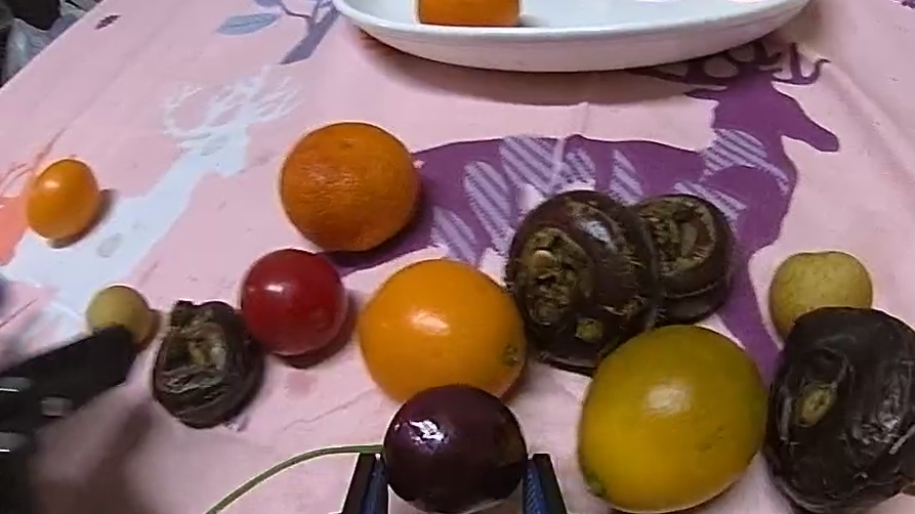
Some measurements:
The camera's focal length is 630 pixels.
Set the gripper width for the red cherry tomato seen at x=295, y=303: how wide is it (m)? Digits only.
=> 0.030
What's the depth to the red cherry tomato seen at x=295, y=303 (m)? Digits only.
=> 0.164
Who is nearer to the camera, the white oval plate or the tangerine seen at x=438, y=322?
=> tangerine
